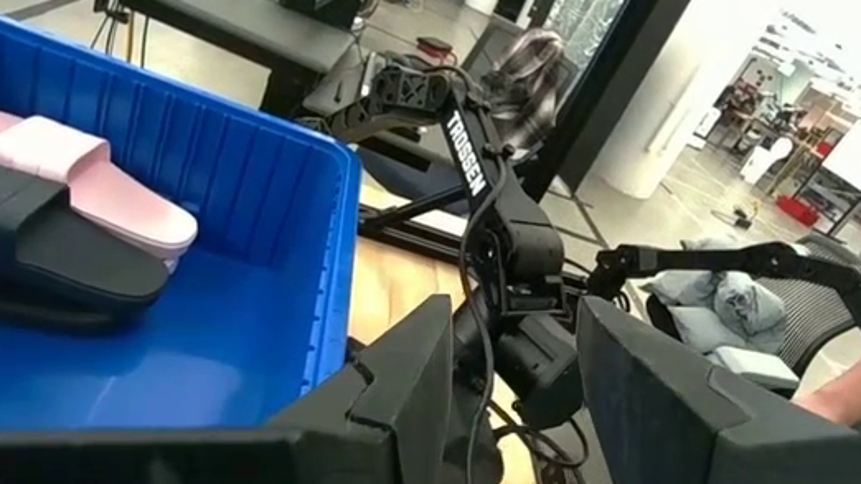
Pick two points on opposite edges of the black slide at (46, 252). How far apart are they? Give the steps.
Real size ~ 13.0 cm
Opposite edges: (37, 326), (56, 184)
Size in pixels = sqrt((56 - 37)**2 + (326 - 184)**2) = 143 px
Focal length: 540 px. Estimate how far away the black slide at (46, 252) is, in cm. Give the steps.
Distance = focal length * real size / size in pixels = 540 * 13.0 / 143 = 49.1 cm
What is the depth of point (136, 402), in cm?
45.7
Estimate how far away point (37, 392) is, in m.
0.430
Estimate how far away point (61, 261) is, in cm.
47.1
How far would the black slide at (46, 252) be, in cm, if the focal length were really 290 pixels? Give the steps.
Distance = focal length * real size / size in pixels = 290 * 13.0 / 143 = 26.4 cm
